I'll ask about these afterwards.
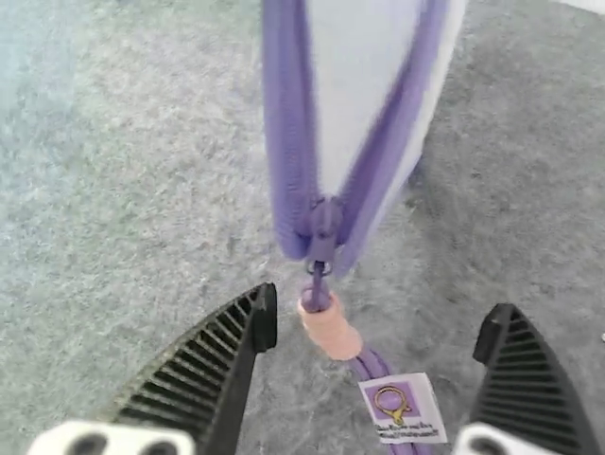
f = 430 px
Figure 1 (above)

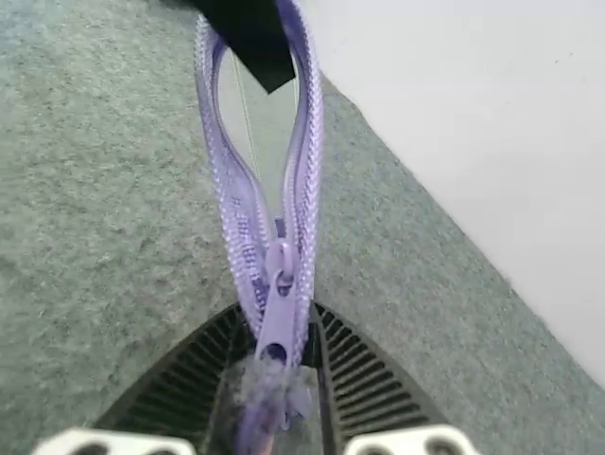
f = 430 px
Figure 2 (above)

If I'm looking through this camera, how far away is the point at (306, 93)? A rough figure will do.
12 cm.
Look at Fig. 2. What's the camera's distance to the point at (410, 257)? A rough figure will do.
41 cm.
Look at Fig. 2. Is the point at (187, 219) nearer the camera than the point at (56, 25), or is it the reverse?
The point at (187, 219).
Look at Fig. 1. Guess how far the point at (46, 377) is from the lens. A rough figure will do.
24 cm.
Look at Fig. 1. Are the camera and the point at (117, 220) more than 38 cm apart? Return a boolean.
False
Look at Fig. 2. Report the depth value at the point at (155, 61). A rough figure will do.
41 cm.
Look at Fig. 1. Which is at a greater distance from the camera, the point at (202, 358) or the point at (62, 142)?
The point at (62, 142).
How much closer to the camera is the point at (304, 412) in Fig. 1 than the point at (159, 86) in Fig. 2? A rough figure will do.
17 cm.
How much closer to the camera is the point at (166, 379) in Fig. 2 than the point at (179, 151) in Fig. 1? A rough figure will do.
23 cm.
